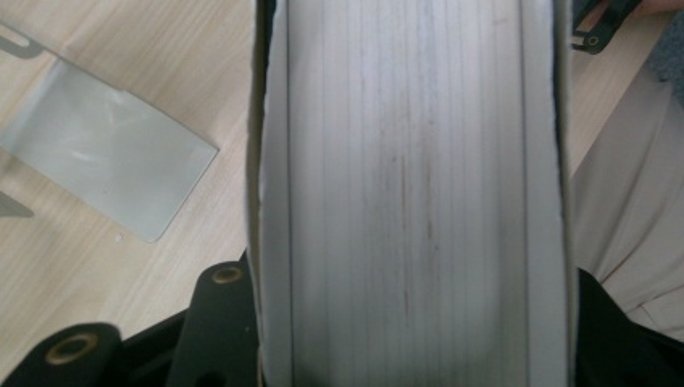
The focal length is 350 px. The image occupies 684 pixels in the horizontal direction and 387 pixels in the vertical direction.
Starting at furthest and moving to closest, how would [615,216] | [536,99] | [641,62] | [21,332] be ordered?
[615,216], [641,62], [21,332], [536,99]

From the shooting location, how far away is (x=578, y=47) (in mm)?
217

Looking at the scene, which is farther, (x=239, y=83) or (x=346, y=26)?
(x=239, y=83)

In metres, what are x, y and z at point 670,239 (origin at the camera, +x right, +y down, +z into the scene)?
(0.297, 0.042, 0.312)

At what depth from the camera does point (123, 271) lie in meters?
0.248

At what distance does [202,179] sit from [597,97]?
1.003 ft

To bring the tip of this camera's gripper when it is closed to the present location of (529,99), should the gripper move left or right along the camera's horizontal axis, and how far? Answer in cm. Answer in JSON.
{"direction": "right", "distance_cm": 2.0}

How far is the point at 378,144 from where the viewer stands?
5.8 cm

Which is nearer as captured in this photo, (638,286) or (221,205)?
(221,205)

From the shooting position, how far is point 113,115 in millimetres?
252

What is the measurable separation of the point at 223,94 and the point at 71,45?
0.116 m

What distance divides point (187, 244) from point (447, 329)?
23.1 centimetres

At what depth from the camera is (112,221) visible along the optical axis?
250 mm

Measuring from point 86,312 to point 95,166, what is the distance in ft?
0.341

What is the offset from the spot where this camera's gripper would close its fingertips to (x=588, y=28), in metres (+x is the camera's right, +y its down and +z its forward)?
(0.140, -0.107, 0.098)

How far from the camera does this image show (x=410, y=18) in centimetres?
5.8

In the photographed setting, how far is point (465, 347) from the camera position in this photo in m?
0.059

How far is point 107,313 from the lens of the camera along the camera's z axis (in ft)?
0.809

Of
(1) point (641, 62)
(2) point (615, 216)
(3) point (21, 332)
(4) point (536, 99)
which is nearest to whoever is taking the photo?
(4) point (536, 99)

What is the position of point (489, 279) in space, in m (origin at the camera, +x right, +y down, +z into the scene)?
(0.025, 0.014, 0.058)

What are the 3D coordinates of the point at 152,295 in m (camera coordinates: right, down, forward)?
(-0.135, 0.074, 0.248)

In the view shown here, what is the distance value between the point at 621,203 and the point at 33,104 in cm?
48.6

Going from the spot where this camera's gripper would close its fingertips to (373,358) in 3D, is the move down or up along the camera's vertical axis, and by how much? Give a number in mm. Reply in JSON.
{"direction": "down", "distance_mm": 22}

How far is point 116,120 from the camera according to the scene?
252 mm

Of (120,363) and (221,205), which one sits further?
(221,205)

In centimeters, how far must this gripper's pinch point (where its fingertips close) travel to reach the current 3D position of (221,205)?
17.1

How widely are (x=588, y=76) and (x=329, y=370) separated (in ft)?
1.011
